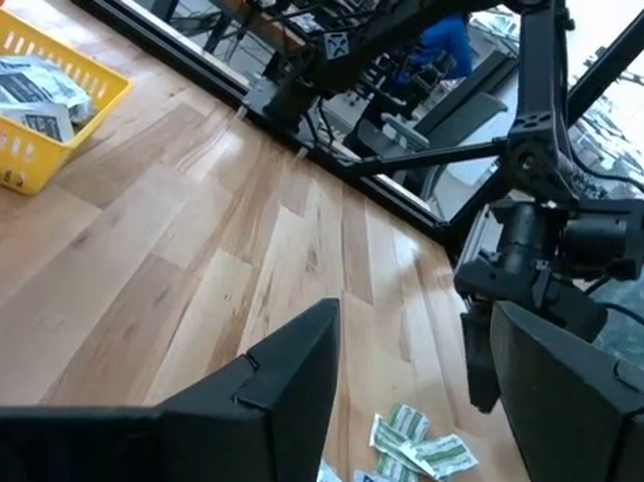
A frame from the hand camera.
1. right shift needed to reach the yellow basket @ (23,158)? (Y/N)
N
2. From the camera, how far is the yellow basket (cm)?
Its depth is about 28.7 cm.
